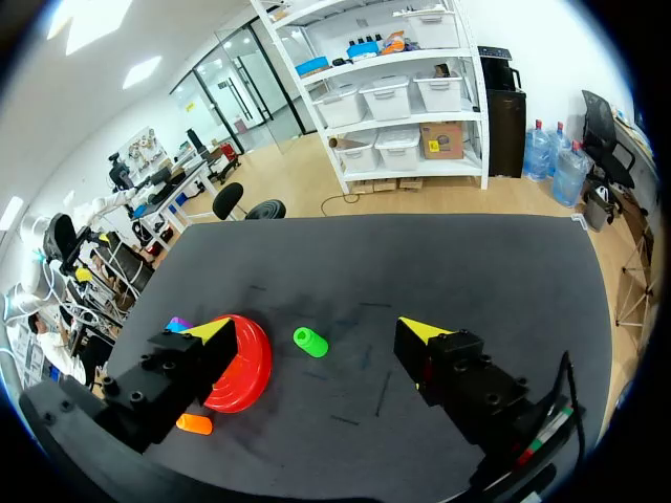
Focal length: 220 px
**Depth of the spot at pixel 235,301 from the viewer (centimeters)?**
39.9 centimeters

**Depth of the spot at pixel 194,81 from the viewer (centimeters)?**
297.4 centimeters

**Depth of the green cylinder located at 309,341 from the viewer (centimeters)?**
24.0 centimeters

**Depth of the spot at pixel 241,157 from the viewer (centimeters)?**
403.8 centimeters

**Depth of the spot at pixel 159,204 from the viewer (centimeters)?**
144.7 centimeters

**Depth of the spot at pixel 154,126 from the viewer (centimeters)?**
311.5 centimeters

